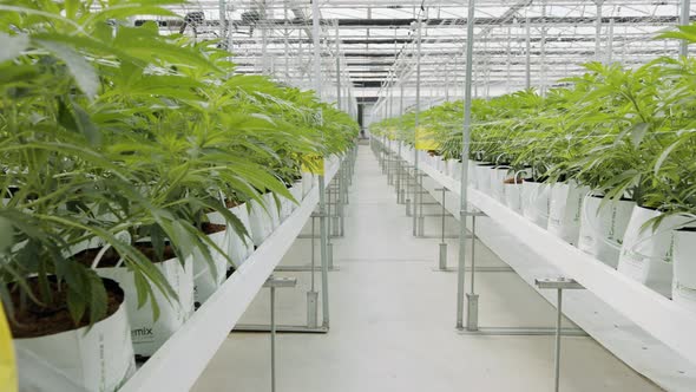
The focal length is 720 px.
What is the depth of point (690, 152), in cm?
219.0
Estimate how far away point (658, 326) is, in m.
2.07
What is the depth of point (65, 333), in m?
1.37
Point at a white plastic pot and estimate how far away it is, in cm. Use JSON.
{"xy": [168, 307], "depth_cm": 178.2}
